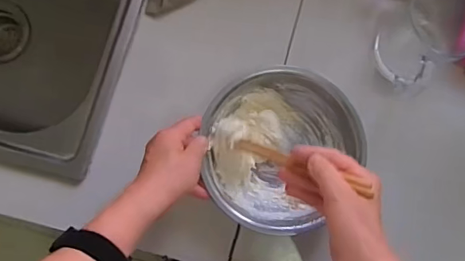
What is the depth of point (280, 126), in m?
0.55
